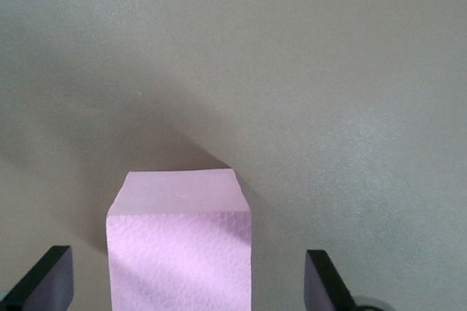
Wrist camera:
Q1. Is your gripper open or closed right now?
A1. My gripper is open.

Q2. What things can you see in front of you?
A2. I can see a pale pink block-shaped object, a plain greyish-beige surface and two dark gripper fingertips.

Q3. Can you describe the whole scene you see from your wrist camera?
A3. A pale pink, block-shaped object with a textured front face stands on a plain greyish-beige surface, running off the bottom of the view. Two dark gripper fingertips show at the bottom edge, one on each side of it. A soft shadow falls across the surface toward the upper left.

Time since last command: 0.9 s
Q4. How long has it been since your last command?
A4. 0.9 seconds

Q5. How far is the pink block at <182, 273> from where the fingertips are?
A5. 0.2 inches

